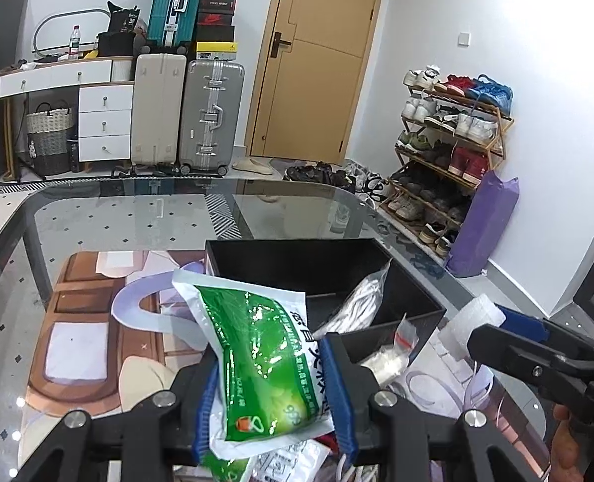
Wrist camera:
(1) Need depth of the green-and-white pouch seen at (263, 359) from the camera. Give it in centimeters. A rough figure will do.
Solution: 10
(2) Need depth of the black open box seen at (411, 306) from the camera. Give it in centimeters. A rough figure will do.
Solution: 24
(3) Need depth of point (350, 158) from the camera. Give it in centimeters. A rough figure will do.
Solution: 247
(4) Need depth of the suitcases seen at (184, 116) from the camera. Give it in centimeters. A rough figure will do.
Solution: 147
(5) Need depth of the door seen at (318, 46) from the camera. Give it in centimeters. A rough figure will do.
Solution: 190
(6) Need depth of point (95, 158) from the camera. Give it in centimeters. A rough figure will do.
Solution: 140
